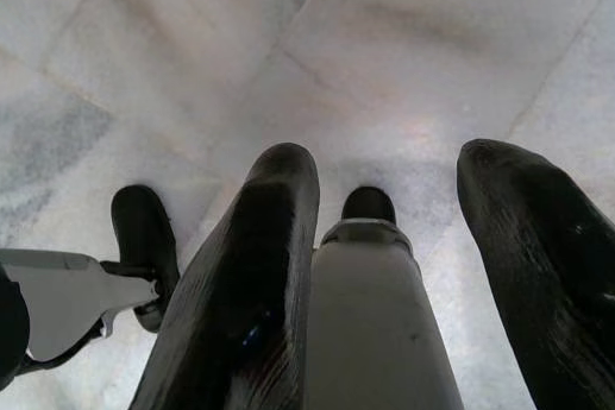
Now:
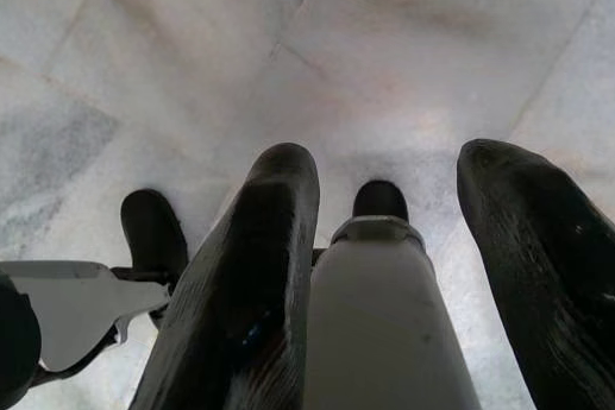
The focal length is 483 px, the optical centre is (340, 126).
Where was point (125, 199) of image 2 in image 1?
[116, 193]
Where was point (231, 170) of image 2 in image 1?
[223, 170]
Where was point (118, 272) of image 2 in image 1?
[106, 266]
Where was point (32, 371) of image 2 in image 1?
[19, 359]
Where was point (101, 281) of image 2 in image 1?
[90, 273]
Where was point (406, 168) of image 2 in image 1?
[396, 176]
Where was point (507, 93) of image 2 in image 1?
[498, 106]
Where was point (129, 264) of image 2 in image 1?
[116, 258]
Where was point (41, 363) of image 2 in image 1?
[27, 352]
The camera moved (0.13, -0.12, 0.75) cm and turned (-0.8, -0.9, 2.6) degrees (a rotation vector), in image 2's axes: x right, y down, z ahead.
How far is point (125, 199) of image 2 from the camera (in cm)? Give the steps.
In image 1: (116, 193)
Lens distortion: small
With the camera's turn undone = (116, 193) rotated by (0.8, 0.9, -2.6) degrees = (129, 196)
Disparity in x = 129 − 125 = 4 px, too small to triangulate
Depth by eye ≈ 65.6 cm
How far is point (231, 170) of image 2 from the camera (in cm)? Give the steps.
In image 1: (223, 170)
Lens distortion: small
With the camera's turn undone = (223, 170) rotated by (0.8, 0.9, -2.6) degrees = (233, 168)
Disparity in x = 233 − 231 = 2 px, too small to triangulate
Depth by eye ≈ 65.2 cm
